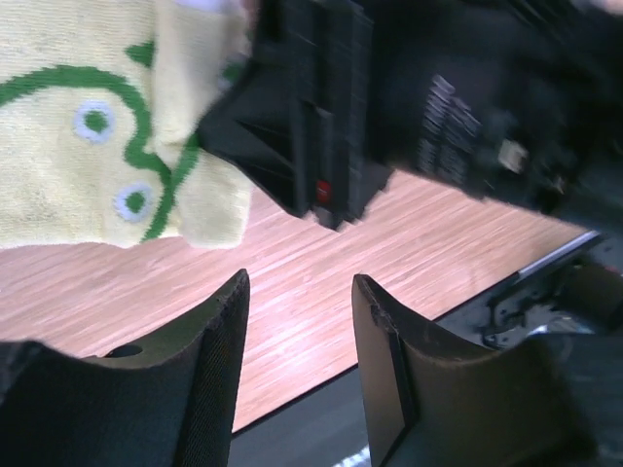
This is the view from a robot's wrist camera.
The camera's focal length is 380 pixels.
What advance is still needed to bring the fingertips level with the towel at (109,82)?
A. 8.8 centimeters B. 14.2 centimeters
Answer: A
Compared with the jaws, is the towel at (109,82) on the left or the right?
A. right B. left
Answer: B
